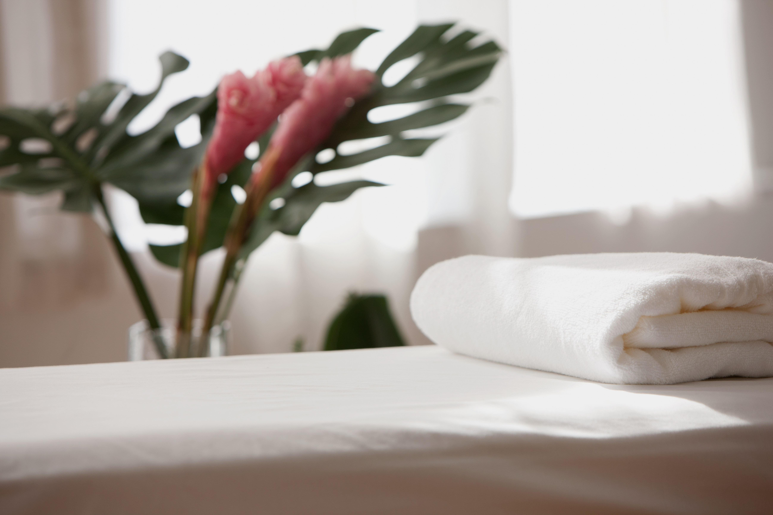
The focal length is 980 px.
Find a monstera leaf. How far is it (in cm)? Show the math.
Pixel: (417, 86)
Endpoints: (170, 265), (491, 42)
Apparent size = √((491 − 170)² + (265 − 42)²) = 391 px
True size ≈ 46.7 cm
Depth = focal length × true size / apparent size = 980 × 46.7 / 391 = 117.0 cm
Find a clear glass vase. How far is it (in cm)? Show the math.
Pixel: (168, 336)
Endpoints: (128, 341), (229, 336)
Apparent size = √((229 − 128)² + (341 − 336)²) = 101 px
True size ≈ 11.6 cm
Depth = focal length × true size / apparent size = 980 × 11.6 / 101 = 112.6 cm
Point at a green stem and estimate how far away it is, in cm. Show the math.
Pixel: (240, 233)
Endpoints: (198, 354), (273, 148)
Apparent size = √((273 − 198)² + (354 − 148)²) = 219 px
True size ≈ 25.2 cm
Depth = focal length × true size / apparent size = 980 × 25.2 / 219 = 112.8 cm
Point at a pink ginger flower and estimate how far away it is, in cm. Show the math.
Pixel: (315, 113)
Endpoints: (256, 182), (351, 59)
Apparent size = √((351 − 256)² + (182 − 59)²) = 155 px
True size ≈ 17.8 cm
Depth = focal length × true size / apparent size = 980 × 17.8 / 155 = 112.5 cm
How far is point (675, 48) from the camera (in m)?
1.685
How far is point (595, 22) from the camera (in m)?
1.655
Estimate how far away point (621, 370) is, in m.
0.763
